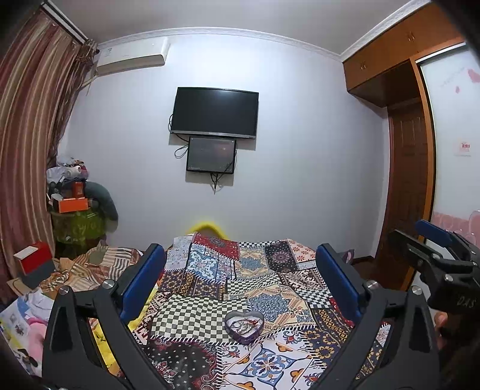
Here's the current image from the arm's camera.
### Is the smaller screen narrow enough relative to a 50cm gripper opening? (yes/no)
Yes.

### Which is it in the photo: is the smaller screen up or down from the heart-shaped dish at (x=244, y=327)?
up

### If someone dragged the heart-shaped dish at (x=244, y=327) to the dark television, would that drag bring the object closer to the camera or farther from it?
farther

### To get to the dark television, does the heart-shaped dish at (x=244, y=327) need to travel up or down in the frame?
up

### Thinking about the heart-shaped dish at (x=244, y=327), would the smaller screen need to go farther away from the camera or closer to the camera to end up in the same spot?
closer

